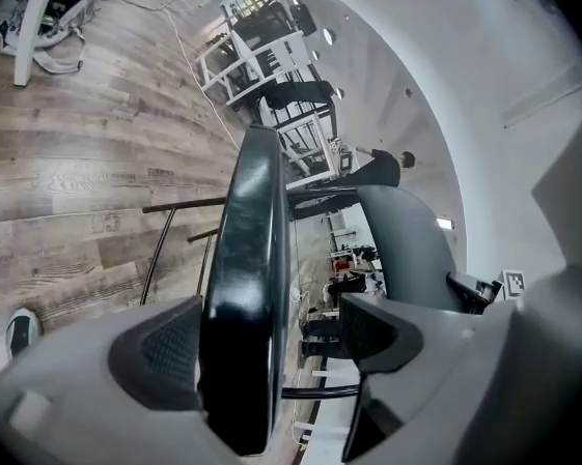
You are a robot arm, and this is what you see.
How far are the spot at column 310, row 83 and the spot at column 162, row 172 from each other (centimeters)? 208.8 centimeters.
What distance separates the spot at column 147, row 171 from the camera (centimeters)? 48.3 centimeters.
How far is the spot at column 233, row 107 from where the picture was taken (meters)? 1.245 meters.
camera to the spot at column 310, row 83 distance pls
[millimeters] 1506 millimeters.
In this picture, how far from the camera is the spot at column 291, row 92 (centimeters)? 138.1 centimeters.
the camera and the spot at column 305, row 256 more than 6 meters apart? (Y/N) N.
